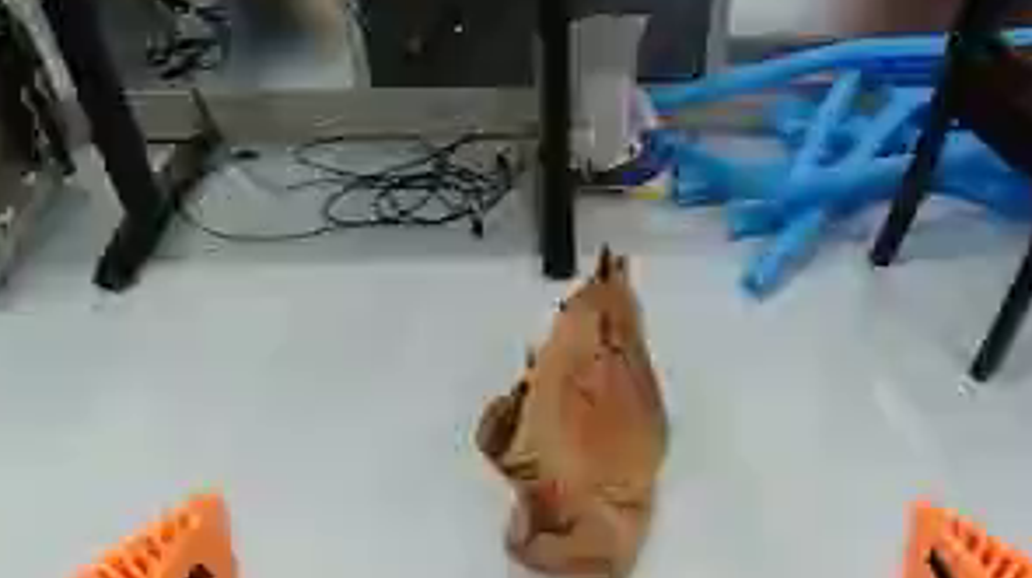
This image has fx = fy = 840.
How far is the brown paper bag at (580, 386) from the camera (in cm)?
115.8
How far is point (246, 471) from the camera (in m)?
1.32
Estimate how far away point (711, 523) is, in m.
1.24
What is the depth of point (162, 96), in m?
2.06
